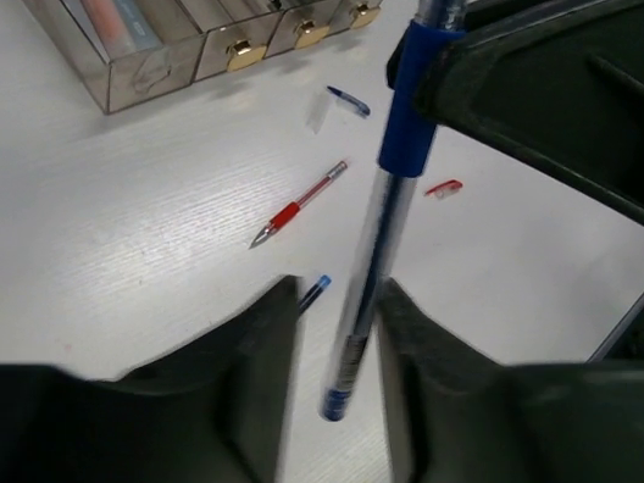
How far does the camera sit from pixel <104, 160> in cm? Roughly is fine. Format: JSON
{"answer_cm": 37}

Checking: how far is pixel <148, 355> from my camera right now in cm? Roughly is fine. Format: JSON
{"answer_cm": 33}

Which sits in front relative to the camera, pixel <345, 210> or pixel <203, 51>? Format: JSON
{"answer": "pixel <203, 51>"}

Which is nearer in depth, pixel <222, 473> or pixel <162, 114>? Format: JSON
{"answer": "pixel <222, 473>"}

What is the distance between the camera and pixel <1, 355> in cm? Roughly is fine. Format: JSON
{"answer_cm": 30}

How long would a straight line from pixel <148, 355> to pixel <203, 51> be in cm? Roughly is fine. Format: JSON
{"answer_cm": 24}

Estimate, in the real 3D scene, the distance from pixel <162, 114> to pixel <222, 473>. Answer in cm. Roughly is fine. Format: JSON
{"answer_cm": 37}

